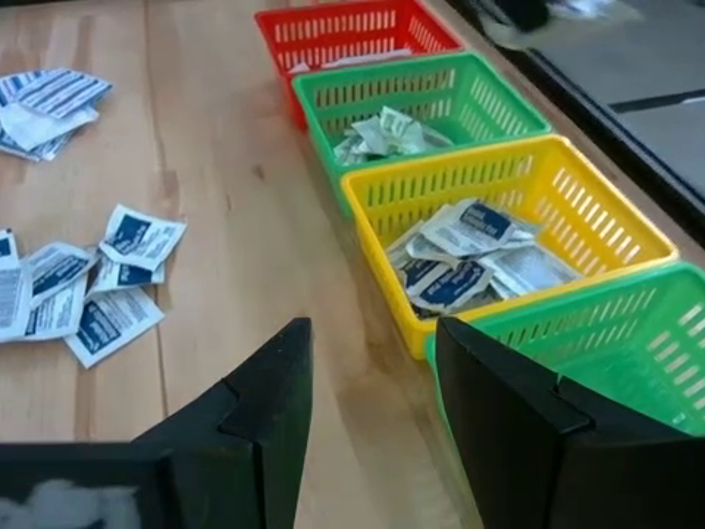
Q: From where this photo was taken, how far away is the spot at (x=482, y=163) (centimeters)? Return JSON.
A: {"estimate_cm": 30.8}
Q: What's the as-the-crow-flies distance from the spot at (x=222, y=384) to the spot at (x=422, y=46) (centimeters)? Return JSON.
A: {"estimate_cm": 43.5}
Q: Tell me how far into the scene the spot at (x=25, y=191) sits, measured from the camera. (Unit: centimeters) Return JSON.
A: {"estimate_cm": 34.2}
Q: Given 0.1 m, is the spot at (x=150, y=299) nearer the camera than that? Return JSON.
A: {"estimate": false}
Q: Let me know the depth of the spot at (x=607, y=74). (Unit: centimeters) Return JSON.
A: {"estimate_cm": 209.0}
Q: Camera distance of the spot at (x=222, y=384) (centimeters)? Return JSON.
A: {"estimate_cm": 7.4}
